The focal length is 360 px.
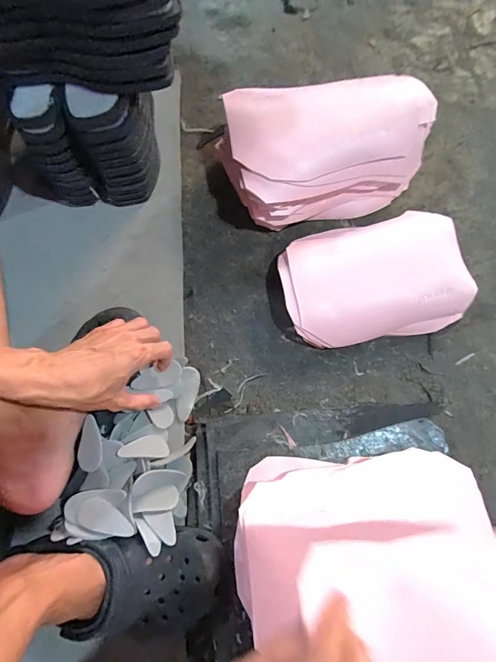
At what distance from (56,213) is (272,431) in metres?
0.495

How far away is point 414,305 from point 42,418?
1.627 feet

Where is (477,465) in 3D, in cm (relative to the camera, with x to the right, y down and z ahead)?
(30.4, 17.9, 47.6)

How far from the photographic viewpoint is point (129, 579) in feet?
1.289

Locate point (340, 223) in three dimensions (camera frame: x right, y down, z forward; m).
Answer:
(0.153, -0.177, 0.591)

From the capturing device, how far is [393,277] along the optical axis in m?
0.513

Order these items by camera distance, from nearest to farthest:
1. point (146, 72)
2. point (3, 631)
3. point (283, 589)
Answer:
point (3, 631), point (283, 589), point (146, 72)

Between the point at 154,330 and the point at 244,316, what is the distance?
6.01 inches

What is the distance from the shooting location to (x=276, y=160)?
52.7 cm

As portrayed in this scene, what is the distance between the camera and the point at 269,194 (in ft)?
1.696

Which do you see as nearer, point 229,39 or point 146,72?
point 146,72

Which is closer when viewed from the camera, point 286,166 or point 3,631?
point 3,631

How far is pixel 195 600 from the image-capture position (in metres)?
0.400

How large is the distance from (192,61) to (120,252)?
432 millimetres

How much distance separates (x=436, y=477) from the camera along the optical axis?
39.2 centimetres

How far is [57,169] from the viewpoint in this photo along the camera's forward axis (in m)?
0.537

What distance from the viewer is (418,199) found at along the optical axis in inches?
23.39

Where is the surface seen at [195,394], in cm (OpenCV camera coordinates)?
(-7.4, 8.9, 50.7)

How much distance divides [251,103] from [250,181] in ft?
0.412

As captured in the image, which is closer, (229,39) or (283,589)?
(283,589)

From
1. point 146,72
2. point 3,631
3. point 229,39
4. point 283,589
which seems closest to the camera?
point 3,631

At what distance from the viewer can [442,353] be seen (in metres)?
0.525

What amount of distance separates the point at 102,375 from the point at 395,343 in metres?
0.403
